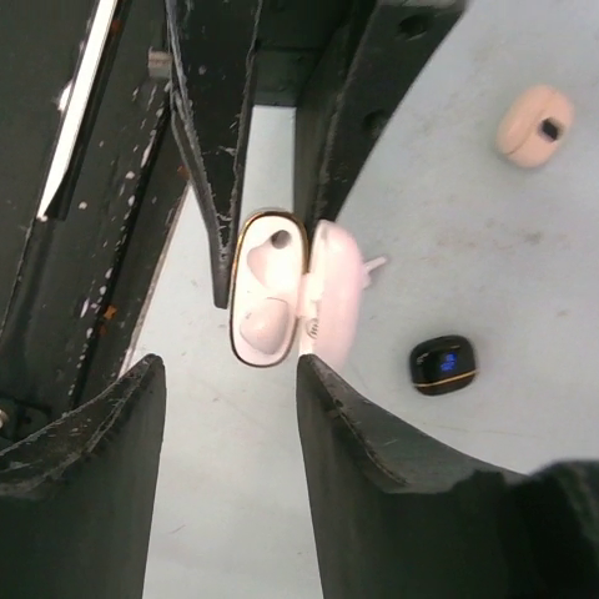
The white earbud at (265, 325) has a width of 0.6 inches.
The depth at the white charging case at (295, 292) is 7.0 inches.
The estimated distance from the white earbud at (265, 325) to the white charging case at (295, 292) is 0.6 inches.
